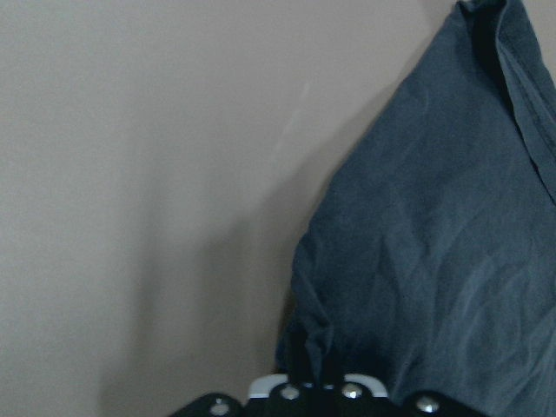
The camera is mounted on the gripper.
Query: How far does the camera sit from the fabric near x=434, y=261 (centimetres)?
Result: About 21.6 cm
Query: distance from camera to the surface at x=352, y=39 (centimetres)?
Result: About 22.3 cm
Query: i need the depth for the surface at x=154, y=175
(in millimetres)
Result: About 159 mm
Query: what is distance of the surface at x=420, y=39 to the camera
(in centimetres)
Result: About 25.6 cm
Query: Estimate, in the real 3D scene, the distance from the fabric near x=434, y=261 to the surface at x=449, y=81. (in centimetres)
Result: About 12.0 cm
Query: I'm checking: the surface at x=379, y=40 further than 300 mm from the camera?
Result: Nope
